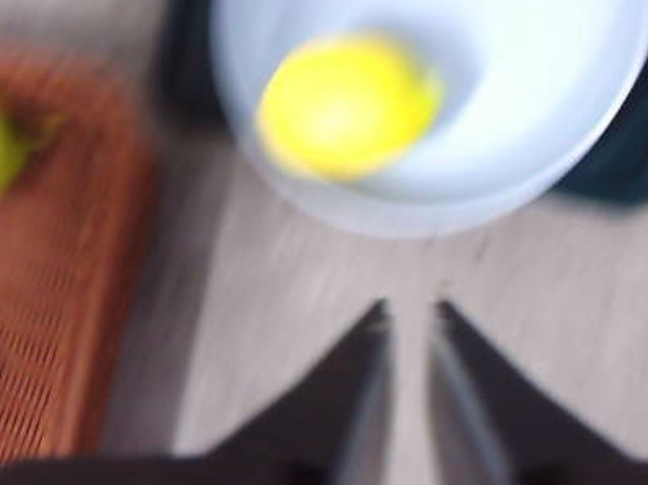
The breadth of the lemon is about 7.4 centimetres.
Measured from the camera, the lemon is 28.9 centimetres away.
